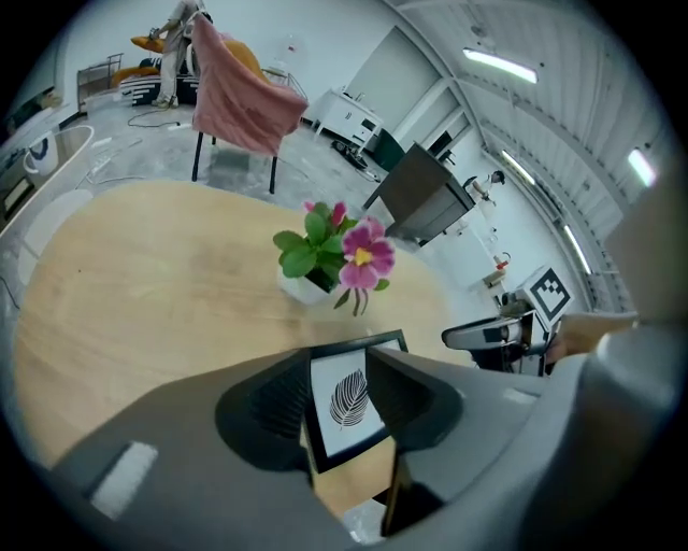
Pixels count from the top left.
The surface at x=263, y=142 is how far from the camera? The depth is 72.1 centimeters.
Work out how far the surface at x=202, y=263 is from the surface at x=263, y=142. Approximately 95.1 centimeters.
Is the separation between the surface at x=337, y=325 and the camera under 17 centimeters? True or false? False
